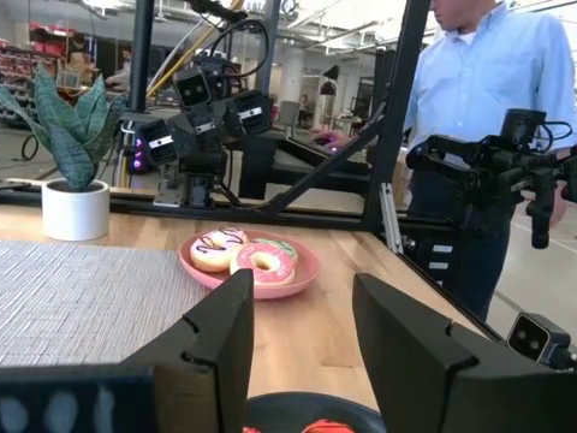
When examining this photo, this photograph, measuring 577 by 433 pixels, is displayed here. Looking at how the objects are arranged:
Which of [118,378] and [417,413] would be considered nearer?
[118,378]

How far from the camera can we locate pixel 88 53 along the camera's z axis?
13.395ft

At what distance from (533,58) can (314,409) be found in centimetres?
97.2

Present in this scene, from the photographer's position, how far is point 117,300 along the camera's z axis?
42.6 centimetres

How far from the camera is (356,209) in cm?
98.6

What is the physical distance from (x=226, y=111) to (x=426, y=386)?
0.558 m

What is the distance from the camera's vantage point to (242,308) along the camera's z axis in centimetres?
8.0

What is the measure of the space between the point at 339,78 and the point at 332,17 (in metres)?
0.664

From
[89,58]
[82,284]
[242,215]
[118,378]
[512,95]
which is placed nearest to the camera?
[118,378]

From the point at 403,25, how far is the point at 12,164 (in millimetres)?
3999

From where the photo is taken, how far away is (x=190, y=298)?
1.471 feet

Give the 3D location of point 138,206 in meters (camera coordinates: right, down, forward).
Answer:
(-0.290, -0.020, 0.740)

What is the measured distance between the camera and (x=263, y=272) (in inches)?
19.79

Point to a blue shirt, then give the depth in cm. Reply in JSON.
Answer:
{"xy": [493, 72], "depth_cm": 95.8}

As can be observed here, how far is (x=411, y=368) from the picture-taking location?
0.244 ft

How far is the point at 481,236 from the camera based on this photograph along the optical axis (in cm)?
94.2

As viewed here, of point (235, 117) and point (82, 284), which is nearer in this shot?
point (82, 284)

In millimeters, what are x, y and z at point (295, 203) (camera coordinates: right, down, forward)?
(16, -32, 1014)

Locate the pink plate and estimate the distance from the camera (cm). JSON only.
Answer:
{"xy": [201, 276], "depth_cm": 47.1}
